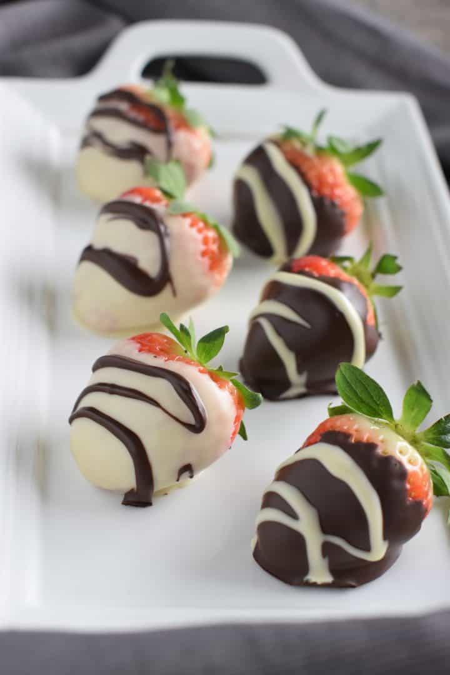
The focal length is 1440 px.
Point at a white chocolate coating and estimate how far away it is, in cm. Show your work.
Position in the image: (150, 424)
Edges: (70, 444), (234, 405)
Apparent span = √((234 - 70)² + (444 - 405)²) = 169 px
True span ≈ 4.7 cm
Distance from the camera = focal length · true span / apparent span = 1440 · 4.7 / 169 = 40.0 cm
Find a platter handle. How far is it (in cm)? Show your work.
Position in the image: (204, 43)
Edges: (109, 47), (302, 53)
Apparent span = √((302 - 109)² + (53 - 47)²) = 193 px
True span ≈ 8.0 cm
Distance from the camera = focal length · true span / apparent span = 1440 · 8.0 / 193 = 59.7 cm
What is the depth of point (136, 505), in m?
0.411
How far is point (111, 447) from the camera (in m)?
0.402
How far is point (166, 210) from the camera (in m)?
0.459
